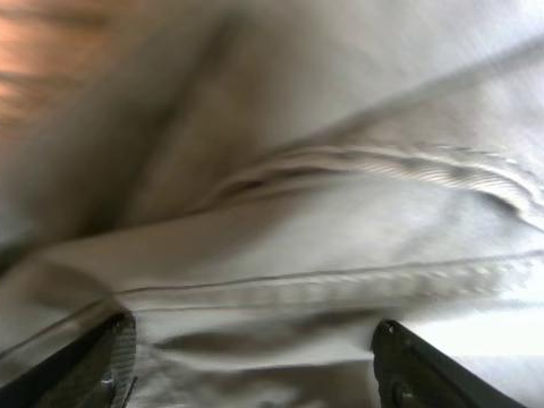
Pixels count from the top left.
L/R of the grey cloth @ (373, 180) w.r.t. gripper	Right
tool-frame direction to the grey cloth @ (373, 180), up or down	Up
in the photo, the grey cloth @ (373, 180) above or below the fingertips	Above
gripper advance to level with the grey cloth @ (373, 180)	1.6cm
